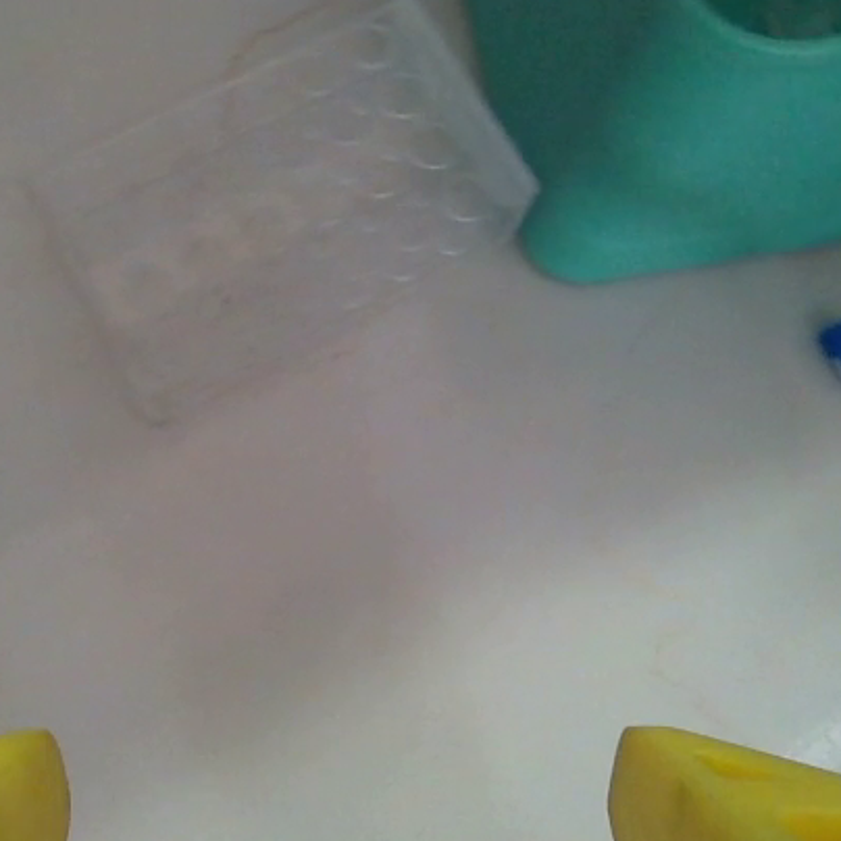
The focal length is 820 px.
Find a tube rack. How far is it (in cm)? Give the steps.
Pixel: (282, 209)
Edges: (94, 311), (477, 91)
Span in pixels = √((477 − 94)² + (311 − 91)²) = 442 px
True span ≈ 14.8 cm
Depth = focal length × true span / span in pixels = 820 × 14.8 / 442 = 27.5 cm
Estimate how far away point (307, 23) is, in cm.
28.3
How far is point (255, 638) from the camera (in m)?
0.25
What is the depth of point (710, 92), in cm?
16.4
